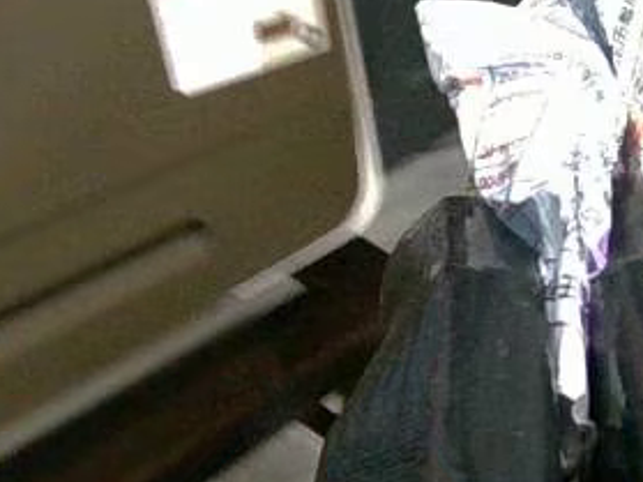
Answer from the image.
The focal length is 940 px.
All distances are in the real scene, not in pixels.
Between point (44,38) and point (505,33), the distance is 14.0 inches.
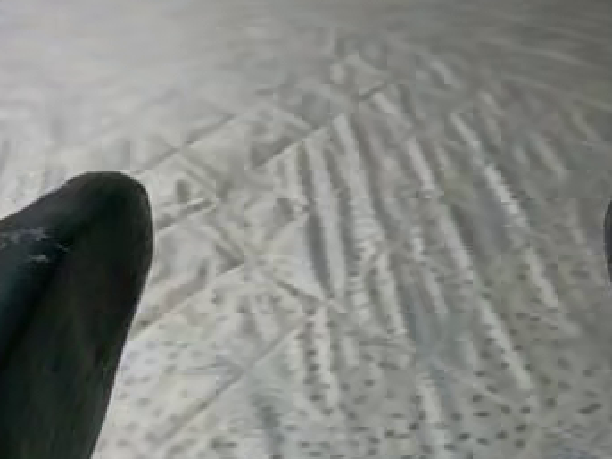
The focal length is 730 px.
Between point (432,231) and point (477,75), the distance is 12.7 inches.
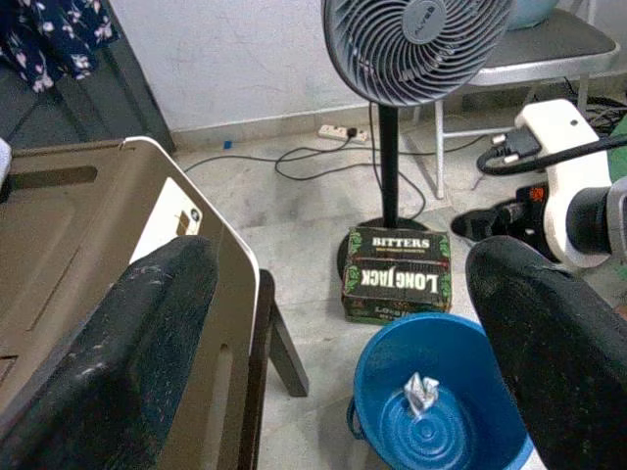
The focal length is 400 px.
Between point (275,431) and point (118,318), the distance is 34.5 inches.
